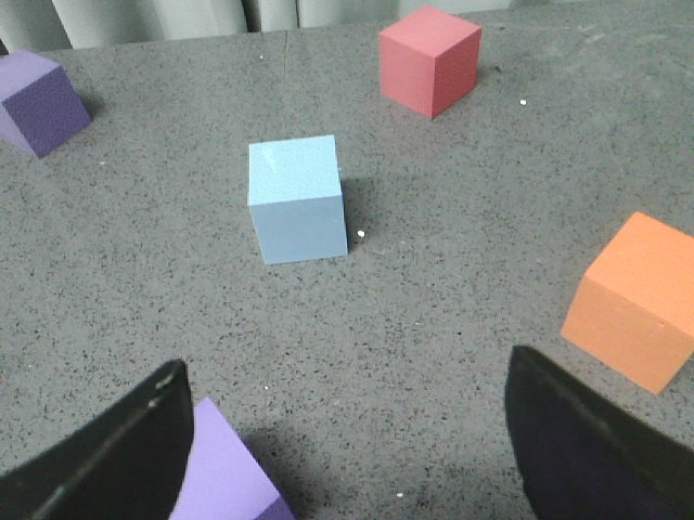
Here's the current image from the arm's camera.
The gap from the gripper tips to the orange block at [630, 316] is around 0.214 m.
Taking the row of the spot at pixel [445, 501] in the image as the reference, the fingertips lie above it.
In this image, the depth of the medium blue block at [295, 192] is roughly 0.338 m.
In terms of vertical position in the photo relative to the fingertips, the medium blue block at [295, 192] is further up.
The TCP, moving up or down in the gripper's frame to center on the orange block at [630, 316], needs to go 0.059 m down.
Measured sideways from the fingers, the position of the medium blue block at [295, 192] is 0.035 m left.
